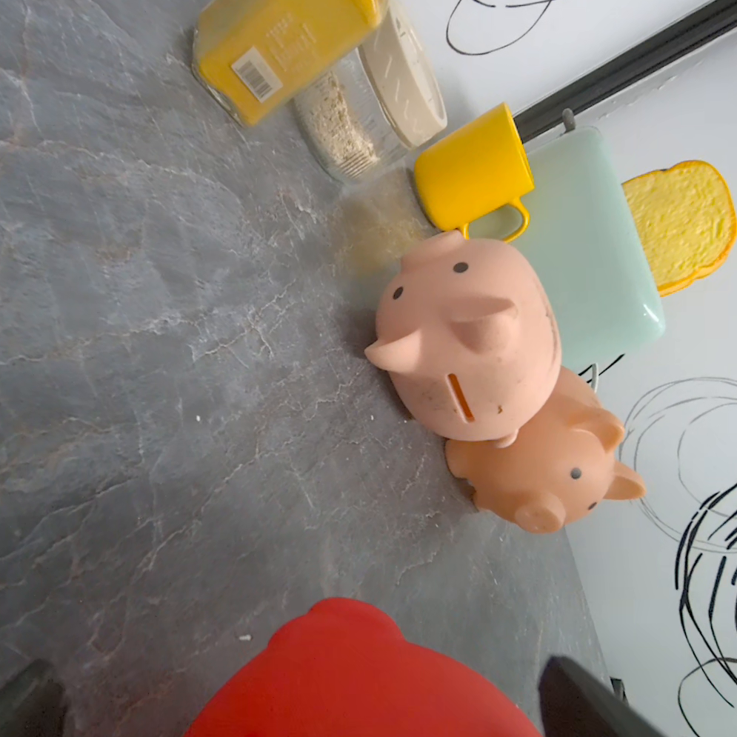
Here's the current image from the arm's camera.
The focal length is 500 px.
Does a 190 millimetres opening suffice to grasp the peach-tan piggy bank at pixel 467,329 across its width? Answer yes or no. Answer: yes
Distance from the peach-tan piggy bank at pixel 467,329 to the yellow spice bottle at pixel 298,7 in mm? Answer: 156 millimetres
